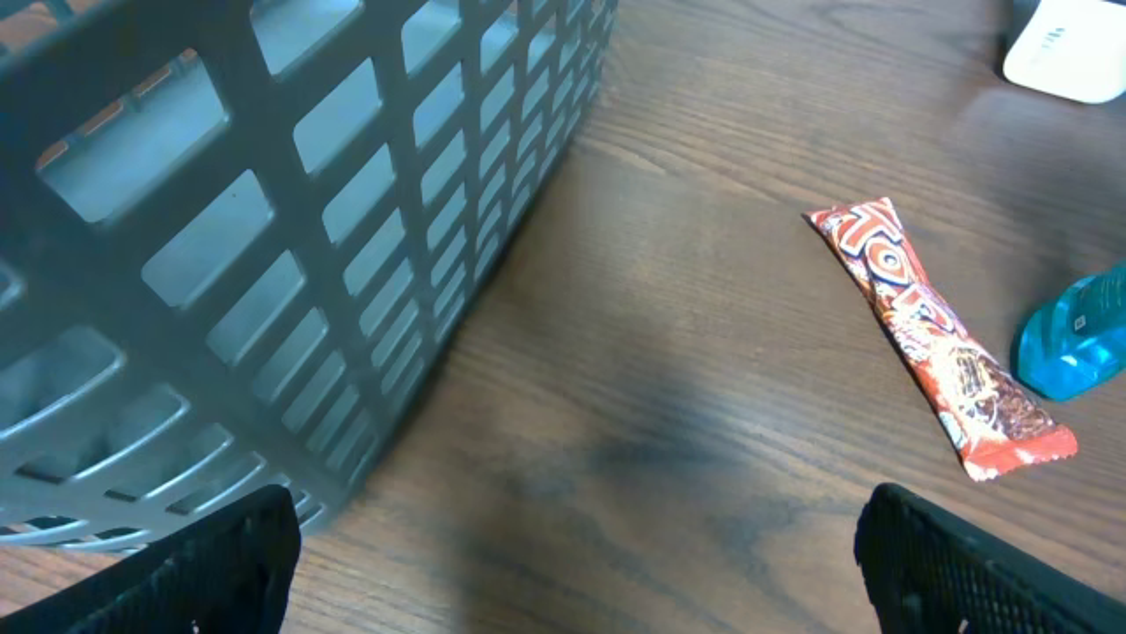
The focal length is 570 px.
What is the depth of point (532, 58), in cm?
21.5
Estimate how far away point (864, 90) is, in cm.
43.8
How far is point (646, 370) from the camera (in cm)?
29.9
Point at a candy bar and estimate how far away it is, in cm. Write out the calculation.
Position in the image: (931, 344)
Opposite edges: (828, 209), (1029, 464)
Apparent size = √((1029 − 828)² + (464 − 209)²) = 325 px
True size ≈ 16.7 cm
Distance = focal length × true size ÷ apparent size = 570 × 16.7 ÷ 325 = 29.3 cm
